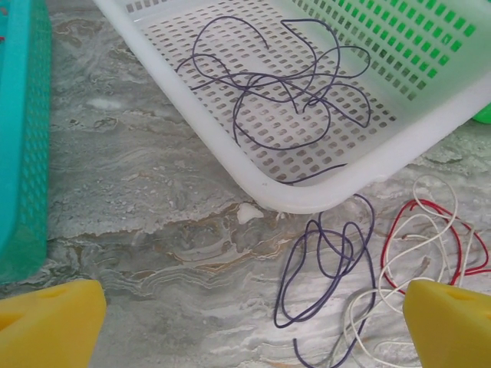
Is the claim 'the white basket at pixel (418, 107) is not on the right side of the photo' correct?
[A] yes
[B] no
B
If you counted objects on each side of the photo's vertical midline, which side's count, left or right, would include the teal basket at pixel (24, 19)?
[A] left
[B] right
A
